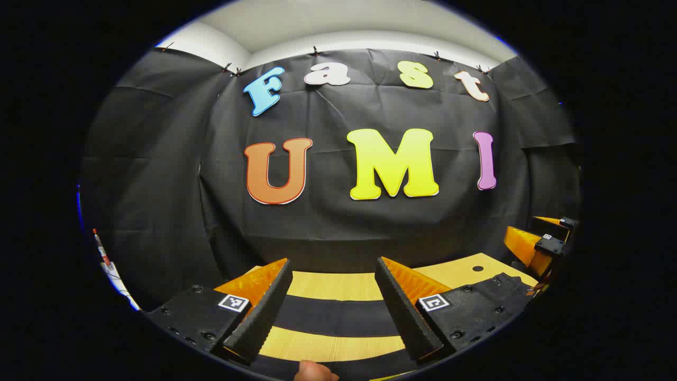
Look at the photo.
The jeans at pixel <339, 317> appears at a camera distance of 31cm.
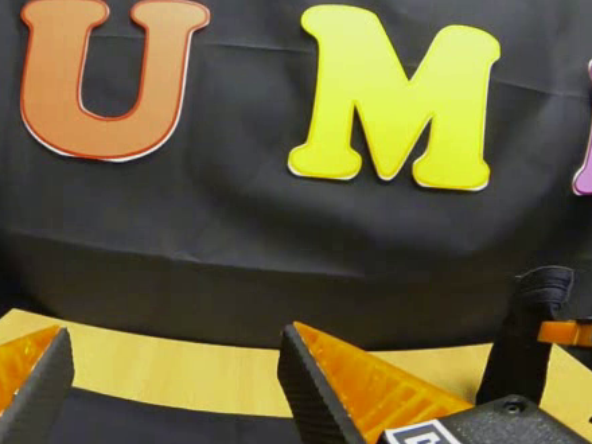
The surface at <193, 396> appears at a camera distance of 58cm.
